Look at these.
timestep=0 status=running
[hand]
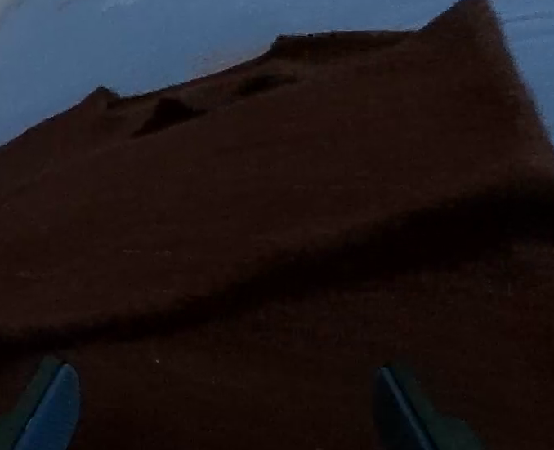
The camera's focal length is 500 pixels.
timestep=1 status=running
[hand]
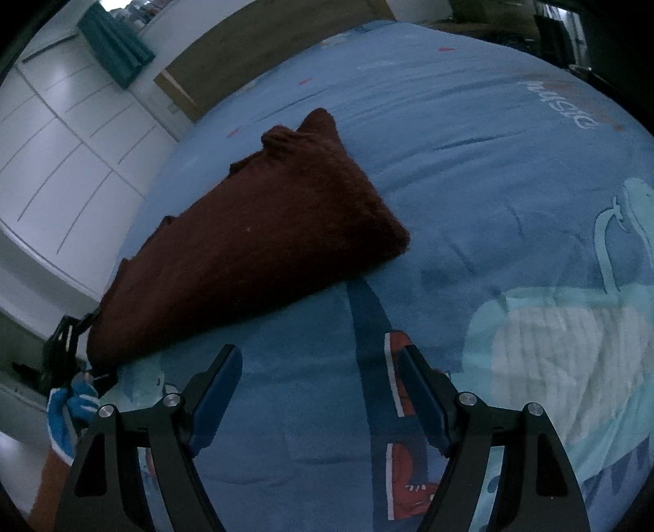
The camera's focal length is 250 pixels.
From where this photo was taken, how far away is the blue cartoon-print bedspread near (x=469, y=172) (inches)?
Roughly 6.5 inches.

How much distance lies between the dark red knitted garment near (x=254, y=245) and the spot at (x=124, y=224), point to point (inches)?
About 56.5 inches apart.

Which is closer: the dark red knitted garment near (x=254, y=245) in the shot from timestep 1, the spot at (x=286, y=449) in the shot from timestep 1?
The spot at (x=286, y=449) in the shot from timestep 1.

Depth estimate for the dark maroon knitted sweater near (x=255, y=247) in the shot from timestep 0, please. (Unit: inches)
9.8 inches, roughly.

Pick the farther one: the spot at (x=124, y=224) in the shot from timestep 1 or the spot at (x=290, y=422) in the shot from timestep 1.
I think the spot at (x=124, y=224) in the shot from timestep 1.

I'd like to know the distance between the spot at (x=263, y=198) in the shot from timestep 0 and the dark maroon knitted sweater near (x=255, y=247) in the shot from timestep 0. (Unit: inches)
Just about 1.3 inches.

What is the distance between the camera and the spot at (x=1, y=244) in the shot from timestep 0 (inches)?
Depth: 12.5 inches.

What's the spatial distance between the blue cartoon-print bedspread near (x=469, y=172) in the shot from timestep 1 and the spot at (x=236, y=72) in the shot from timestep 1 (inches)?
roughly 68.3 inches

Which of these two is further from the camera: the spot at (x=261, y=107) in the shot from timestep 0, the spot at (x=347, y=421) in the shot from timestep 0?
The spot at (x=261, y=107) in the shot from timestep 0 is further.

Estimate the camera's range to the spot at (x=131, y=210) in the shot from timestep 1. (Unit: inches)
About 45.2 inches from the camera.

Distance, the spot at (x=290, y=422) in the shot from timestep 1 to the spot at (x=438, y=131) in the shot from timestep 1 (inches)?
11.2 inches or so.

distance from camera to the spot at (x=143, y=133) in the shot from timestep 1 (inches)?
I'd estimate 50.2 inches.

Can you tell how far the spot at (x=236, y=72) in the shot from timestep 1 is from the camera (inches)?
I'd say 45.7 inches.

